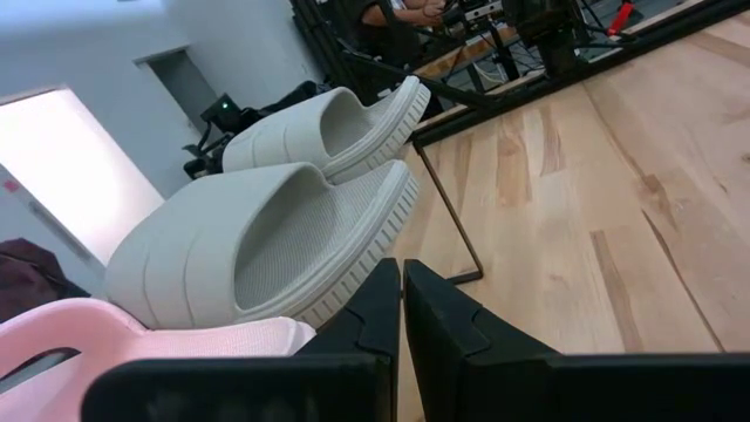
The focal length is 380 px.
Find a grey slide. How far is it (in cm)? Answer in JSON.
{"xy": [193, 265], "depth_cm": 15.7}
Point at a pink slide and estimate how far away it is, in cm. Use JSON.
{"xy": [87, 326], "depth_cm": 16.2}
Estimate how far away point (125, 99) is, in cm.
385.0
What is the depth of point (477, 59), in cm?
163.7
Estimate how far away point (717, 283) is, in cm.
23.8
